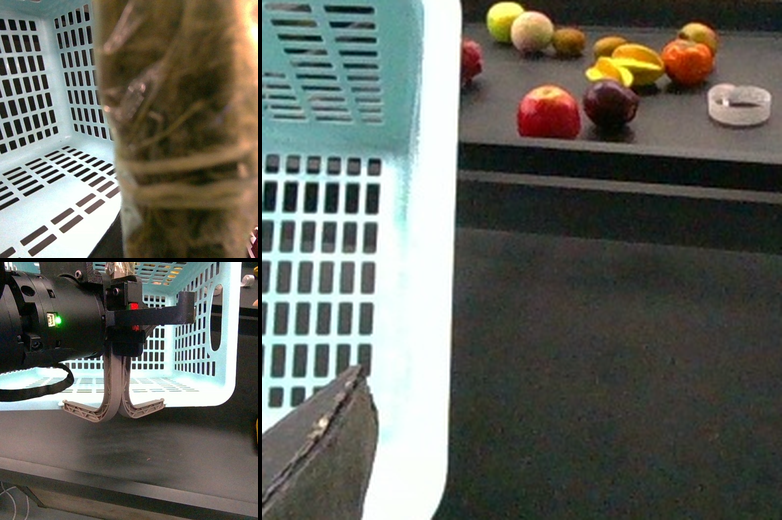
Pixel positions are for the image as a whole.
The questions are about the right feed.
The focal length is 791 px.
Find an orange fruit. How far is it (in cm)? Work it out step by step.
Position in the image: (688, 58)
Opposite edges: (662, 57), (712, 71)
Apparent size = √((712 - 662)² + (71 - 57)²) = 52 px
Real size ≈ 8.6 cm
Depth = focal length · real size / apparent size = 791 · 8.6 / 52 = 130.8 cm
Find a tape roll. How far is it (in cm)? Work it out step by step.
Position in the image: (737, 104)
Opposite edges: (707, 105), (771, 105)
Apparent size = 771 - 707 = 64 px
Real size ≈ 9.6 cm
Depth = focal length · real size / apparent size = 791 · 9.6 / 64 = 118.6 cm
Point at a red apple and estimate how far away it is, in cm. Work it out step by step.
Position in the image: (549, 113)
Opposite edges: (517, 112), (581, 112)
Apparent size = 581 - 517 = 64 px
Real size ≈ 9.0 cm
Depth = focal length · real size / apparent size = 791 · 9.0 / 64 = 111.2 cm
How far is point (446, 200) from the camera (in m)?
0.32
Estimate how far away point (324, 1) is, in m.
0.36
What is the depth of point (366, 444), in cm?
9.4
